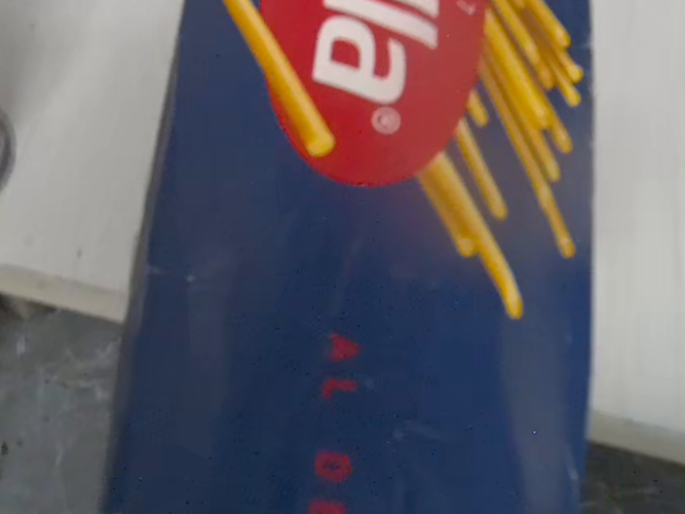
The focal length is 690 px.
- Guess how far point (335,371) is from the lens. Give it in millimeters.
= 77
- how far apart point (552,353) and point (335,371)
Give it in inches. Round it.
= 1
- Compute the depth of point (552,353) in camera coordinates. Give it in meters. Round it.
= 0.09
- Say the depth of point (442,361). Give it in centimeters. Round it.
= 8
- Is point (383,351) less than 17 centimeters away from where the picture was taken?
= yes
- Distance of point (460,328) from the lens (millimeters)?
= 83
